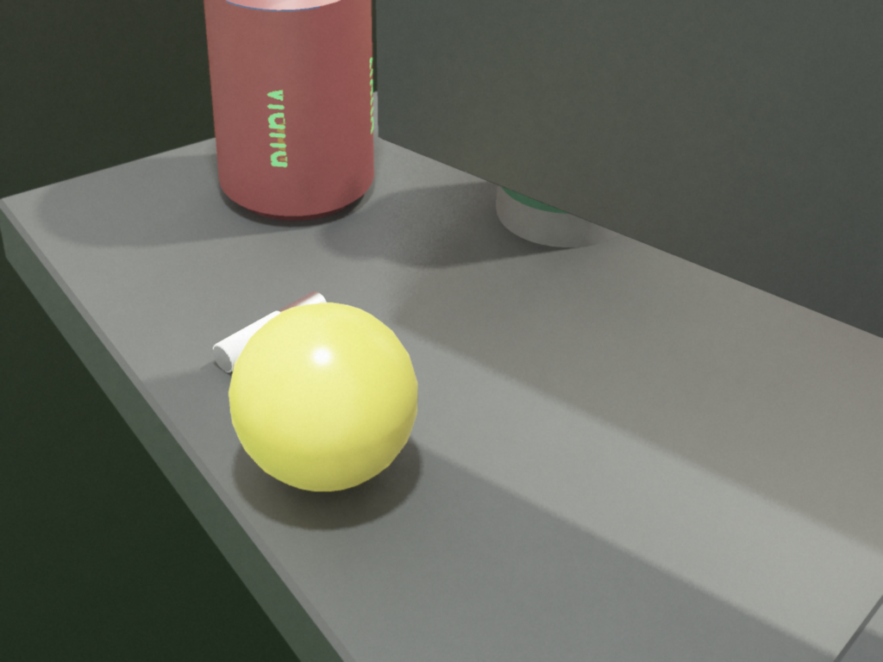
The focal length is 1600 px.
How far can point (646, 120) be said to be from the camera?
43.3 centimetres

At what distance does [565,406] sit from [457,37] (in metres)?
0.13

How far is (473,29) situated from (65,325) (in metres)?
0.22

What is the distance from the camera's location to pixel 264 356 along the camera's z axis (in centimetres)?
46.1

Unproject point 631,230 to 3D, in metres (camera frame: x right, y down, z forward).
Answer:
(0.054, -0.029, 0.455)

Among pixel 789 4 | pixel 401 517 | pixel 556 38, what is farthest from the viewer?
pixel 401 517

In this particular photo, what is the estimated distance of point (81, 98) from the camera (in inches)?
36.45

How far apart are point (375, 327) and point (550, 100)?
0.275 feet

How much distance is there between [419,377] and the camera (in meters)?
0.54

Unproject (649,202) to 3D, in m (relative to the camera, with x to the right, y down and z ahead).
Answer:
(0.058, -0.036, 0.446)

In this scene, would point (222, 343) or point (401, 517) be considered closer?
point (401, 517)

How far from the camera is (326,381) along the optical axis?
0.45 meters

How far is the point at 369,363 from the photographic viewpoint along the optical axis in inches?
18.08

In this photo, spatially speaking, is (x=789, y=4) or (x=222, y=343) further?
(x=222, y=343)

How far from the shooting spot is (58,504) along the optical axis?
1077mm

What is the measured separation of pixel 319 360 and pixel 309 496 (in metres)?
0.05

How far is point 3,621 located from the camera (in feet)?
3.63

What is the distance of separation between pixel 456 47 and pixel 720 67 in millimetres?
87

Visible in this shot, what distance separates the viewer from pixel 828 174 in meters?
0.41

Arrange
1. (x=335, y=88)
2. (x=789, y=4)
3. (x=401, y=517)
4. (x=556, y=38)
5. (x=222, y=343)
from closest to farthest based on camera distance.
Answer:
(x=789, y=4)
(x=556, y=38)
(x=401, y=517)
(x=222, y=343)
(x=335, y=88)

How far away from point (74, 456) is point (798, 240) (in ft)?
2.41

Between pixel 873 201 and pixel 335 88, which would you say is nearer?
pixel 873 201

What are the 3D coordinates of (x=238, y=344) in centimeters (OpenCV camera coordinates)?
(-6.8, 0.4, 53.2)
